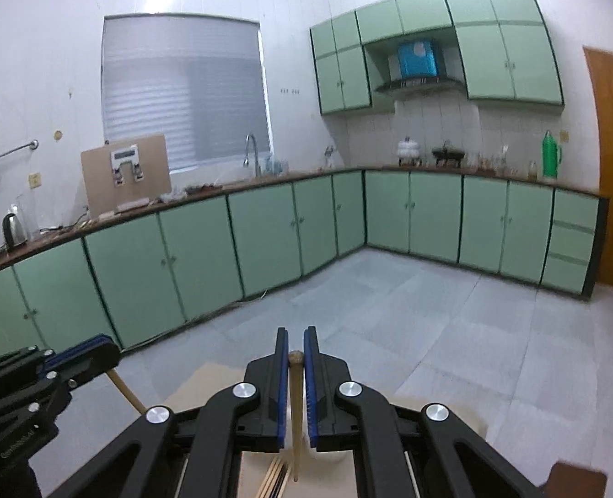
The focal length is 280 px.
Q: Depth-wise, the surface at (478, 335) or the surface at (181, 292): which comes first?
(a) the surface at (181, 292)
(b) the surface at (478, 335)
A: (b)
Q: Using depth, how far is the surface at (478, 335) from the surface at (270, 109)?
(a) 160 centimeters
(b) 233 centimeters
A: (b)
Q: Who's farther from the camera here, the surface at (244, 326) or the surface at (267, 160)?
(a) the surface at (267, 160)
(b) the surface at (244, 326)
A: (a)
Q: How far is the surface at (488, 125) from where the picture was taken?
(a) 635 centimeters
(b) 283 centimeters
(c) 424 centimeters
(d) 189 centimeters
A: (d)
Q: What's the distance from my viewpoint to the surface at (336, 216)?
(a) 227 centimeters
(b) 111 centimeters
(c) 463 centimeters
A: (a)
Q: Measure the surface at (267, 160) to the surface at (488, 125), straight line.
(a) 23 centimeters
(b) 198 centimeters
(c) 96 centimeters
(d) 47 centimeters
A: (b)
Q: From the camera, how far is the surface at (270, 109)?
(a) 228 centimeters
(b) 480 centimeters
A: (a)
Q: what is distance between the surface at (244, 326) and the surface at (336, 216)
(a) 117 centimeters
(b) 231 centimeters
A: (a)
